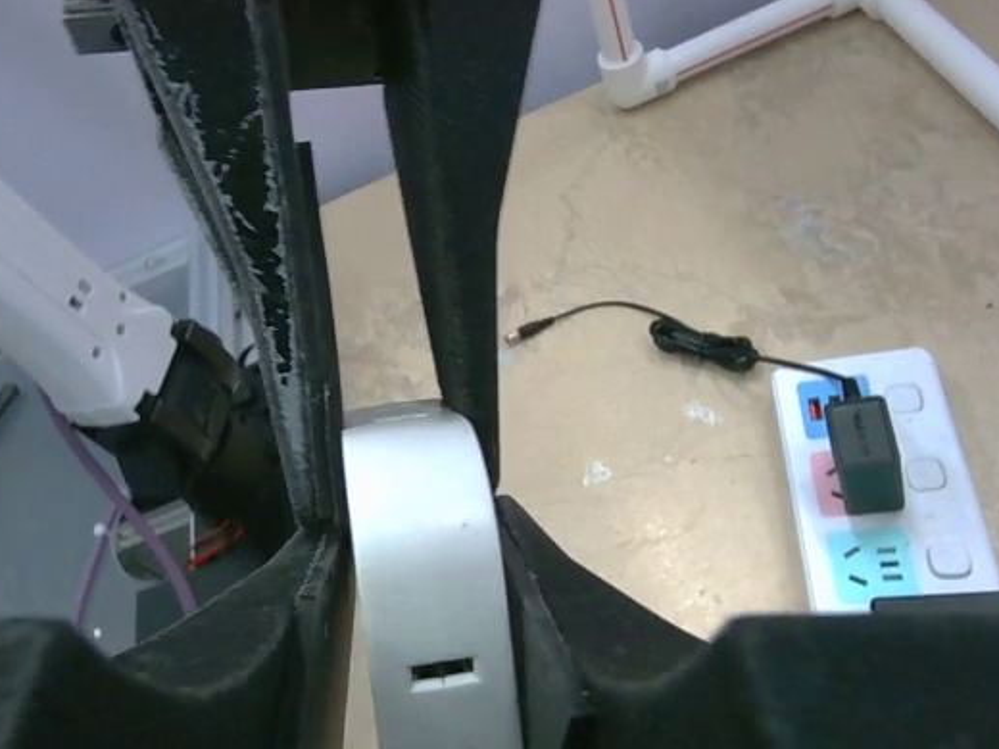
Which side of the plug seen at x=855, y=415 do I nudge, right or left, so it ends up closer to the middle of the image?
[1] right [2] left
1
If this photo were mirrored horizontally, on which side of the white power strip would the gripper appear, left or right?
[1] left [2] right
2
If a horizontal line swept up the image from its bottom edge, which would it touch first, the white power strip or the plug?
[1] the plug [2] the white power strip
2
